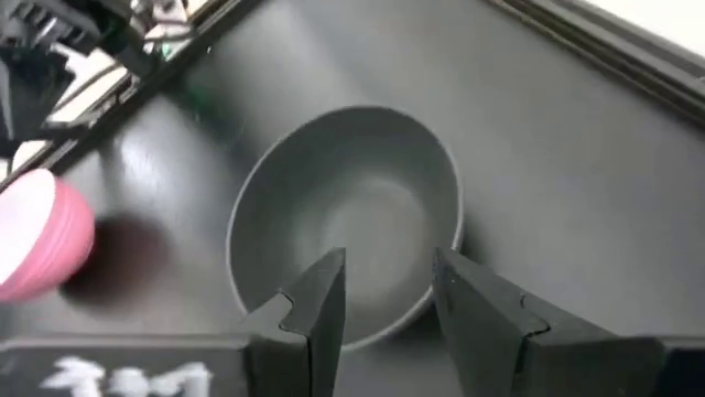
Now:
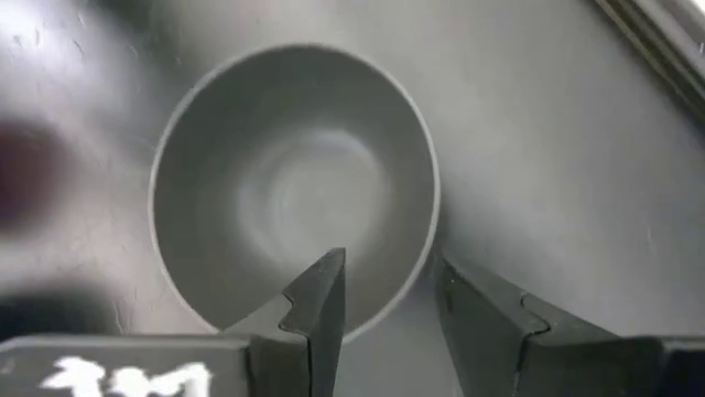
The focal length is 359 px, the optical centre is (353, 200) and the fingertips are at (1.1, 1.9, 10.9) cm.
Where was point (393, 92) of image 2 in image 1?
[426, 134]
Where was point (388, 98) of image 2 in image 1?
[422, 142]
